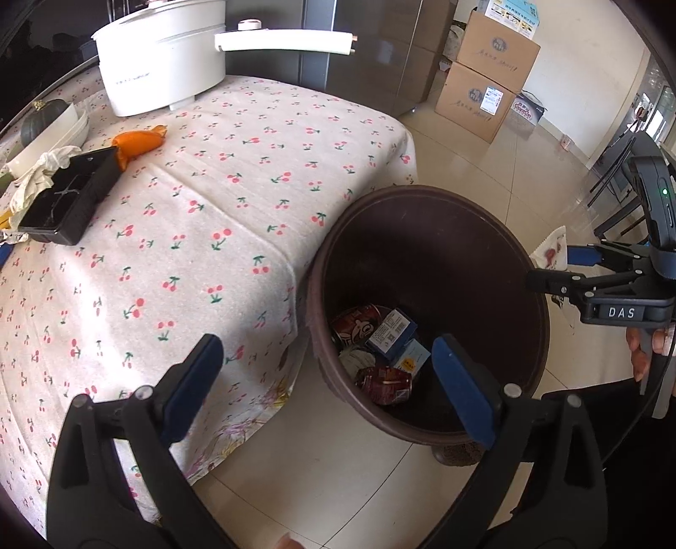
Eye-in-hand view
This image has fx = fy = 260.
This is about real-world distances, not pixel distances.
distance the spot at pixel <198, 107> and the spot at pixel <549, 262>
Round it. approx 0.45 m
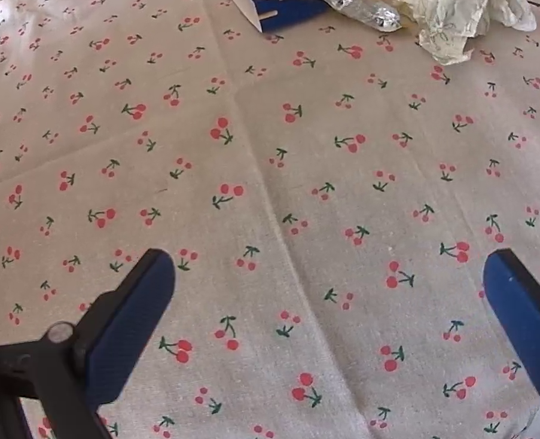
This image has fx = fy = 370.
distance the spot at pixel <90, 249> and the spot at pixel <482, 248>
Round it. approx 0.22 m
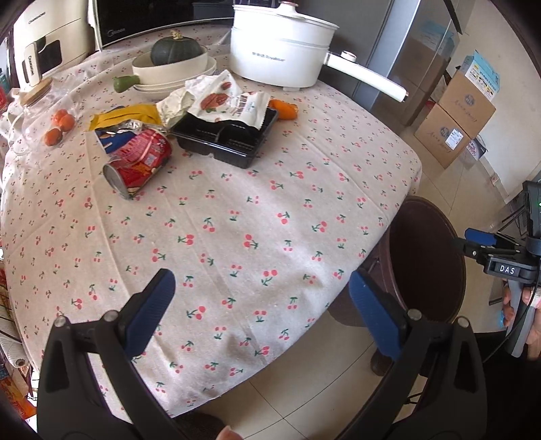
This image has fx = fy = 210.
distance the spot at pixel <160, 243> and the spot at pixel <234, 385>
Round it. approx 0.17 m
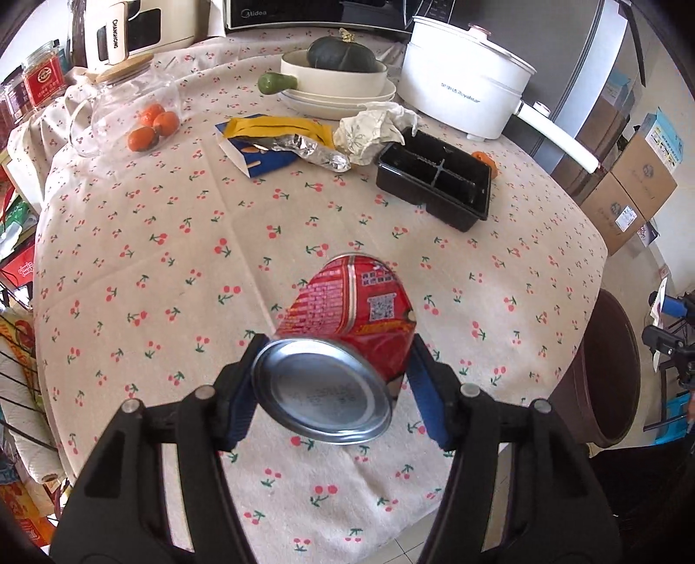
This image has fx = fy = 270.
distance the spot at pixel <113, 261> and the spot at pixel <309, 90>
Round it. approx 0.29 m
